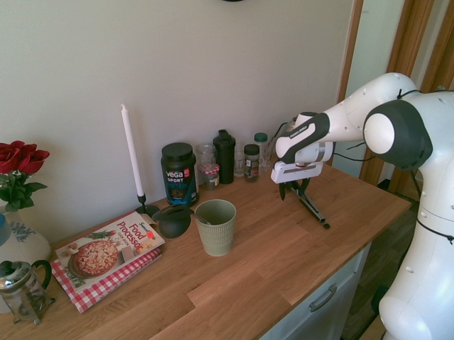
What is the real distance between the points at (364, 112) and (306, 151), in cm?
27.0
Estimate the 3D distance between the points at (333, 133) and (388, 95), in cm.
15.9
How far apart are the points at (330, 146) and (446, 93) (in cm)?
37.5
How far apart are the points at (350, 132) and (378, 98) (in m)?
0.112
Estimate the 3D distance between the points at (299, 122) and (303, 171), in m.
0.195
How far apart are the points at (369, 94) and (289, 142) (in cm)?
28.2
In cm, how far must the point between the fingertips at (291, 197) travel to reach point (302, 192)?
4.8
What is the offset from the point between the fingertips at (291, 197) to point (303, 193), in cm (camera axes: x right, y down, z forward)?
4.8, -1.7, -0.6
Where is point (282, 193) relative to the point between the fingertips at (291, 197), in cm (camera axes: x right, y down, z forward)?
-4.3, -2.1, -4.7
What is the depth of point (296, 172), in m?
1.004
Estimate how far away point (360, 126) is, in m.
0.593
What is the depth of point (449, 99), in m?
0.446
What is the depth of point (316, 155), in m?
0.834
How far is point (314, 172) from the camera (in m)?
1.036
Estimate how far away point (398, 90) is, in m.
0.515
